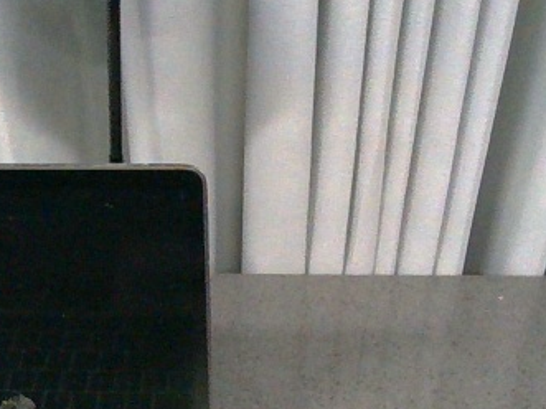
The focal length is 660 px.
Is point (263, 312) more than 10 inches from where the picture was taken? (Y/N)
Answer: Y
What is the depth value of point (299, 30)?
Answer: The camera is 51.5 centimetres from point (299, 30).
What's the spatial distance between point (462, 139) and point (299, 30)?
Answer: 17.1 centimetres or so.
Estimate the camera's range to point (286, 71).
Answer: I'd say 53.3 centimetres.
